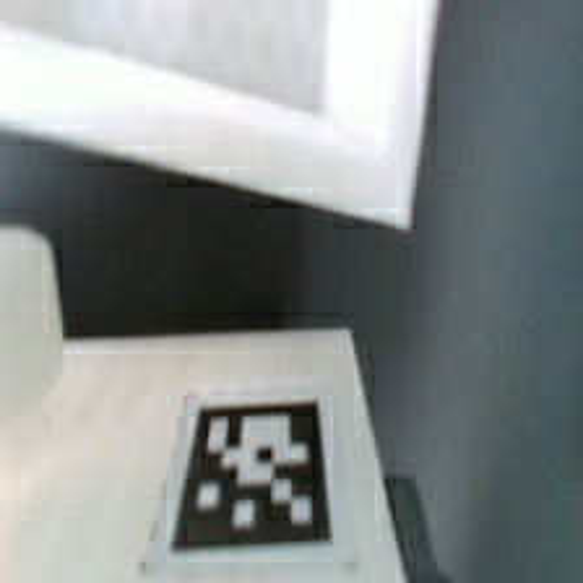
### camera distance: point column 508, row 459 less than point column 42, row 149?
No.

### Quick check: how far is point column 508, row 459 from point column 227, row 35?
Approx. 3.8 inches.

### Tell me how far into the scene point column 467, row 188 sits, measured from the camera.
Approx. 3.9 inches.

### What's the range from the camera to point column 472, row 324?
Approx. 4.2 inches.

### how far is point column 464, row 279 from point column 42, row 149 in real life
Approx. 3.9 inches.

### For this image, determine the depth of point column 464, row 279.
Approx. 4.1 inches.

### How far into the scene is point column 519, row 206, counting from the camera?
Approx. 4.0 inches.

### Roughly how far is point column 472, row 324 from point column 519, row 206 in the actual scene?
Approx. 0.8 inches.

